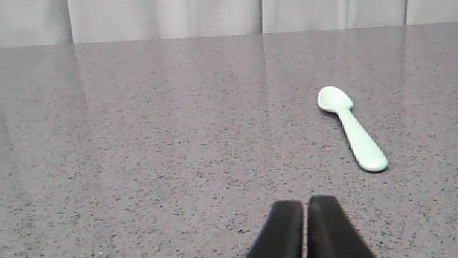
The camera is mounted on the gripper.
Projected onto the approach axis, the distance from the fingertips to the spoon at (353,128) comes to 307 mm.
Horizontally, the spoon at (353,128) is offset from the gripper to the right.
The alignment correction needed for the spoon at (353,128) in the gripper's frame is 49 mm right and 112 mm down.
